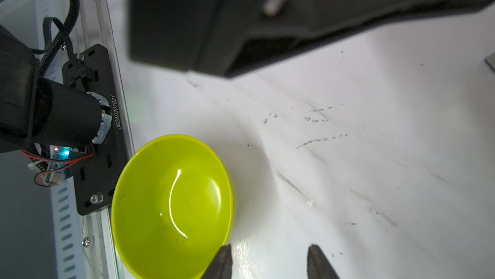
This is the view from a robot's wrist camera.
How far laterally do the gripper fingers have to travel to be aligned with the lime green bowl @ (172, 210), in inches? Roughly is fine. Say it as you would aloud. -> four inches to the left
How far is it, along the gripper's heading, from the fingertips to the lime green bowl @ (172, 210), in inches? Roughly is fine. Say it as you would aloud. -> four inches
